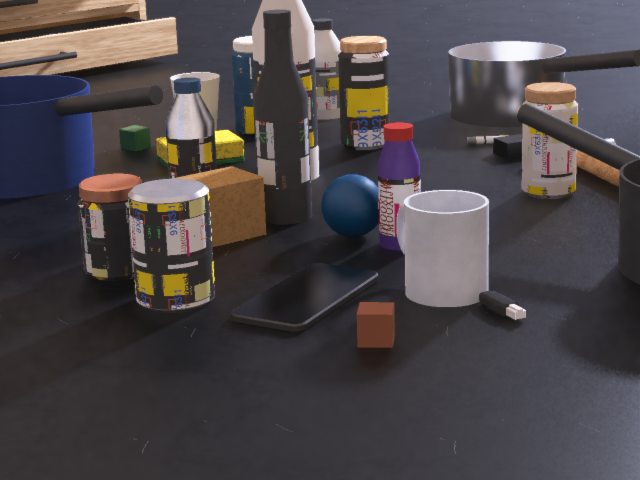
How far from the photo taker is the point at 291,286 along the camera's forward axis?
49.61 inches

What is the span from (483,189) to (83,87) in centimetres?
53.7

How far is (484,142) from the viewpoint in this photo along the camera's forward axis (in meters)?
1.801

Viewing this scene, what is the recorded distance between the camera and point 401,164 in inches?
53.27

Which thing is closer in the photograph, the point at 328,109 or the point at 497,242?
the point at 497,242

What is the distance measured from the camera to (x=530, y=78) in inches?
73.87

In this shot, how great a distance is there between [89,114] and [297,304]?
588mm

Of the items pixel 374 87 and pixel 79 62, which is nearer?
pixel 374 87

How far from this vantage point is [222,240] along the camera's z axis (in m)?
1.414

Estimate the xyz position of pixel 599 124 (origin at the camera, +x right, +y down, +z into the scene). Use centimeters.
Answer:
(39.6, -16.4, 189.4)

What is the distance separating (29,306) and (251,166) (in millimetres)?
535

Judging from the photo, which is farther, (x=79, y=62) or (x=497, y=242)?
(x=79, y=62)

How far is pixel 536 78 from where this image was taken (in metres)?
1.880

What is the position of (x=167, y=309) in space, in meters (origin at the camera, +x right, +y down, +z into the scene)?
(-0.140, 0.064, 1.222)

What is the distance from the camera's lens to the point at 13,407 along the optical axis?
1039mm

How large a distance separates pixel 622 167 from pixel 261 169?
0.400 metres

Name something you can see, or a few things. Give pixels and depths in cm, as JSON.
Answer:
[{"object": "pot", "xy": [506, 81], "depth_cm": 187.6}, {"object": "mug", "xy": [445, 247], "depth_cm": 119.9}]

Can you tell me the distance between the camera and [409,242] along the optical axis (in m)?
1.221
